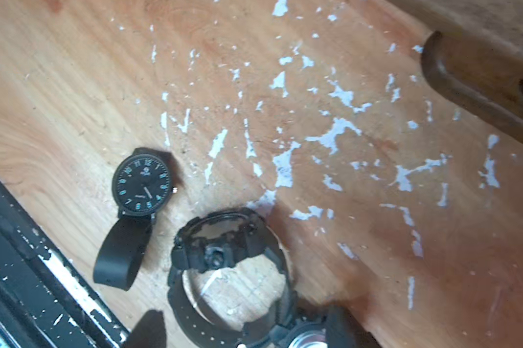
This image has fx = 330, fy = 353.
A tray lid slides in from the camera's right side. Which is hidden last: the buckled loop watch near (231,254) or the round-faced watch near (141,179)?
Answer:
the round-faced watch
Suppose the image is a map with north at the bottom. Is the buckled loop watch near (231,254) north of the round-faced watch near (141,179)?
Answer:
yes
Is a rightward move in the image the correct choice for getting from the buckled loop watch near (231,254) to the round-faced watch near (141,179)?
Answer:
no
In a top-to-bottom list of what's in the photo, would the buckled loop watch near (231,254) be placed after the round-faced watch near (141,179)?
Answer:
yes
